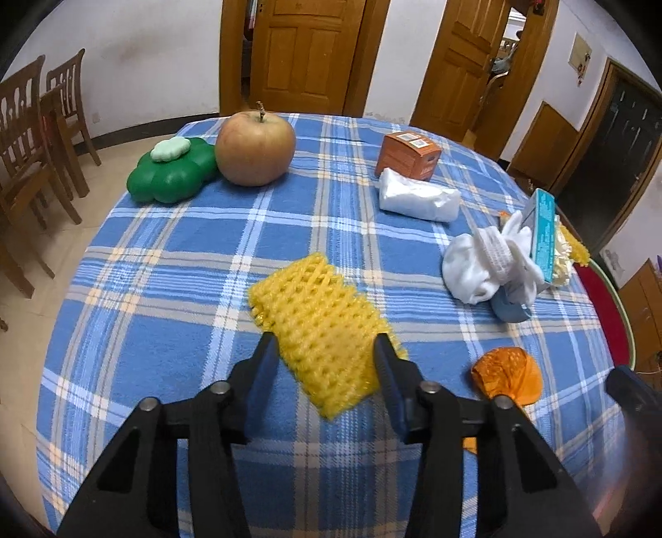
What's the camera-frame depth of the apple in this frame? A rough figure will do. 164 mm
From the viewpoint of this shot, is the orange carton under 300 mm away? yes
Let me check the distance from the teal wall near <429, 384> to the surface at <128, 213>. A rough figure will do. not in frame
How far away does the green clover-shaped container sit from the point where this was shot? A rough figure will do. 167 mm
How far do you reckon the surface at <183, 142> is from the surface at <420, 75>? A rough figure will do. 1768 mm
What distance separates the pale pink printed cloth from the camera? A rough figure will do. not visible
